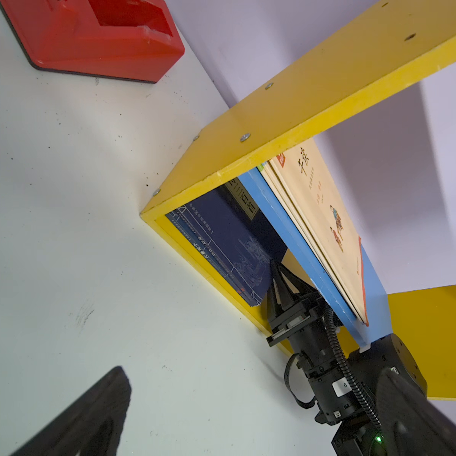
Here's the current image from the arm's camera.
* **the red tape dispenser separation from fingertips:** 29.0 cm.
